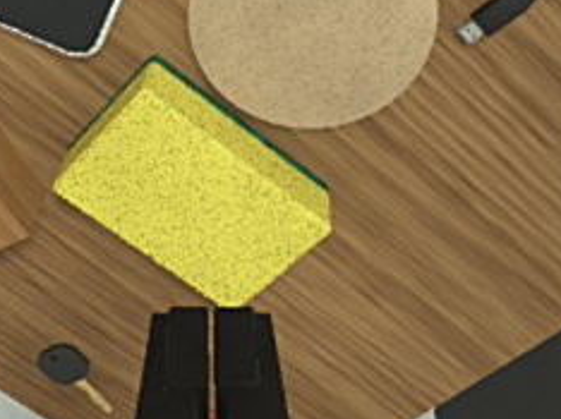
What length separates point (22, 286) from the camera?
43.4 centimetres

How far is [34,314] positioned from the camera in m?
0.445

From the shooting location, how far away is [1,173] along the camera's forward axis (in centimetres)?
36.9

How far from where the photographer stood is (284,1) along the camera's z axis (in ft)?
1.116

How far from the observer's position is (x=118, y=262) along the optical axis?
42.4 centimetres

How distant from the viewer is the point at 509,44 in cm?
35.4

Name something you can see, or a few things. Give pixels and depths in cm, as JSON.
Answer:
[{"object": "plug", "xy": [497, 13], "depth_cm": 34.0}, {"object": "sponge", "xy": [195, 185], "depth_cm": 35.7}, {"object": "coaster", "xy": [312, 13], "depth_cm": 34.3}]
